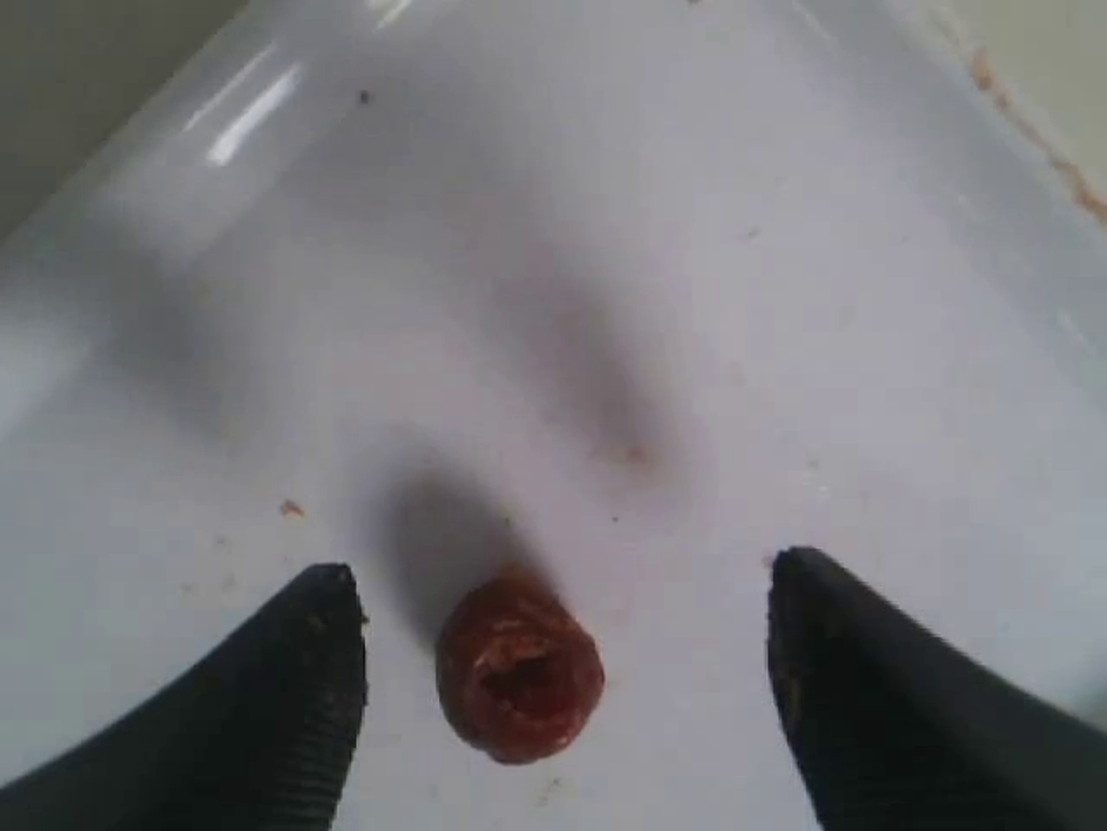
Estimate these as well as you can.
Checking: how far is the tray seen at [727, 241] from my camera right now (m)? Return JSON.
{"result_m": 0.140}
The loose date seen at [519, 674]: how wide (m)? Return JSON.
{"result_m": 0.025}
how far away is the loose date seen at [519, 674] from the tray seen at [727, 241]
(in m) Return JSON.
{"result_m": 0.076}
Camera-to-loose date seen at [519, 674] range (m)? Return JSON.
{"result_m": 0.130}
